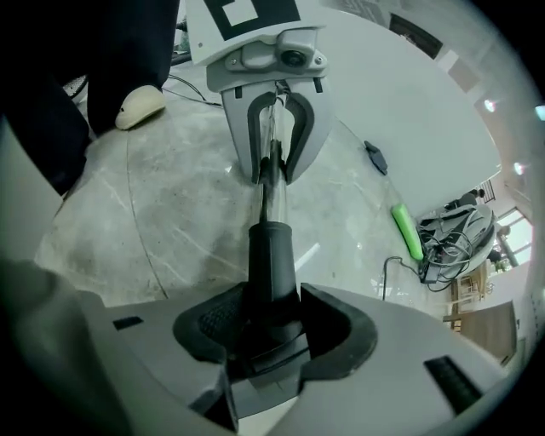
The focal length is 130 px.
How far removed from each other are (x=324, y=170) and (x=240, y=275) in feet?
0.878

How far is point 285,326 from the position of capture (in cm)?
8.1

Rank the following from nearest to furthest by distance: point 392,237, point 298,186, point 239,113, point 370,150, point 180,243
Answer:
point 239,113, point 180,243, point 298,186, point 392,237, point 370,150

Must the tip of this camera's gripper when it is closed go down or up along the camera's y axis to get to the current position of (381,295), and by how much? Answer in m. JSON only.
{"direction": "down", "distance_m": 0.110}

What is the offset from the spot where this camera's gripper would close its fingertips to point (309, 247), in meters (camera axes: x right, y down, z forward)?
(0.058, -0.011, 0.073)

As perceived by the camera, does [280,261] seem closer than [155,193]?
Yes

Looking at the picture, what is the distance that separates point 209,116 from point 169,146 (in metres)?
0.120

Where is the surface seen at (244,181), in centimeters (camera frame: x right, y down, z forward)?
(-4.3, -5.3, 18.1)

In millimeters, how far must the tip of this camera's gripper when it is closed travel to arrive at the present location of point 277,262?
21

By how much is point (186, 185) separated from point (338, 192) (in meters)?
0.279

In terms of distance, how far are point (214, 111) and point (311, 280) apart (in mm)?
380

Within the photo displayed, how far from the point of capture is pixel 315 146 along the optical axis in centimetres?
11.7

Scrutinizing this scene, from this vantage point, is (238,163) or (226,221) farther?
(238,163)

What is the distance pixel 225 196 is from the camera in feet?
0.533

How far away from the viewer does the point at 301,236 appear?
7.14 inches

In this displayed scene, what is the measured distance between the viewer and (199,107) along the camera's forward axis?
215 mm

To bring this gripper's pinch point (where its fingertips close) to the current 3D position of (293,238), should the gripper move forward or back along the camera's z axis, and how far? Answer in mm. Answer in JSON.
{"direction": "forward", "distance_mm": 68}

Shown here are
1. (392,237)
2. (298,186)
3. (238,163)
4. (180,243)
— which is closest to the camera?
(180,243)

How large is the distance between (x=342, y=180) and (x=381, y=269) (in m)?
0.224

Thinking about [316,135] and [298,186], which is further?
[298,186]

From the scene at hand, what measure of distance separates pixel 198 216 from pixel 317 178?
0.222 metres

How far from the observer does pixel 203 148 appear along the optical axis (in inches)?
7.01

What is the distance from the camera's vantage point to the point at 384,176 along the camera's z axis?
472mm

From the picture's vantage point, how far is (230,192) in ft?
0.548

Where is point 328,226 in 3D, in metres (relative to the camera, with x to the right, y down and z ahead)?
(0.092, 0.014, 0.209)

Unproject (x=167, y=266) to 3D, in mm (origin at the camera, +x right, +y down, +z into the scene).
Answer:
(-114, 51, 109)

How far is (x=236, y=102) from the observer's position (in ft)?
0.295
